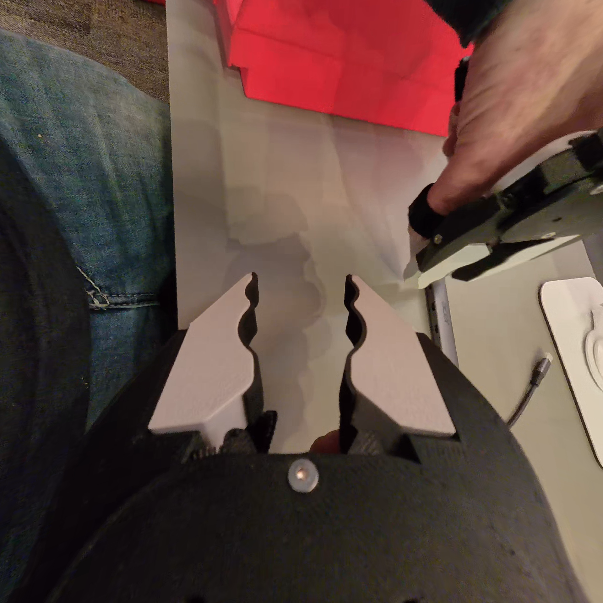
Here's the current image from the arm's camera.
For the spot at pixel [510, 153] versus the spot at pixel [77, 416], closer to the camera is the spot at pixel [510, 153].
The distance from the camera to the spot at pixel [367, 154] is 26.5 centimeters.
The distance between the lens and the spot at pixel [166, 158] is 23.7 centimeters.
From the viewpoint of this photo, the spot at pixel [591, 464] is 27.7 centimeters away.
